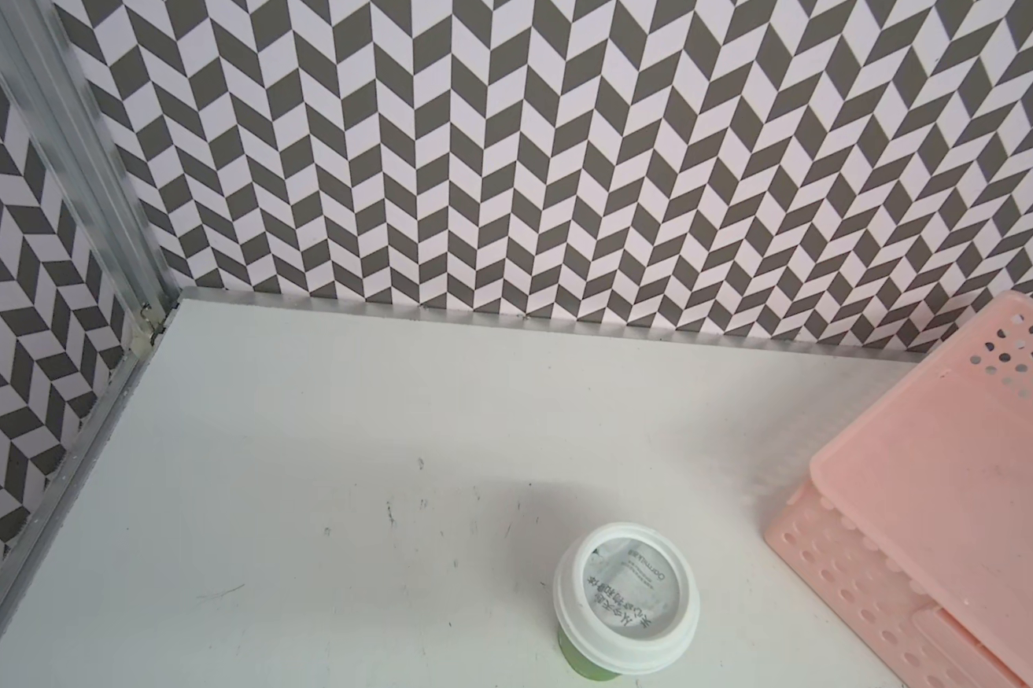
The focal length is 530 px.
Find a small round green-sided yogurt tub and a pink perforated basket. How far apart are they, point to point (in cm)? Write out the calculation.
Small round green-sided yogurt tub: at (626, 598), depth ≈ 26.7 cm
Pink perforated basket: at (994, 529), depth ≈ 40.6 cm
Gap in the image plane ≈ 31.7 cm
Depth gap = 40.6 - 26.7 = 13.9 cm
Straight-line distance = √(gap in the image plane² + depth gap²) = √(31.7² + 13.9²) = 34.6 cm
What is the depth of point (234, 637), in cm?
30.0
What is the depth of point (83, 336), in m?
0.416
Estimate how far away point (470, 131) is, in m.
0.389
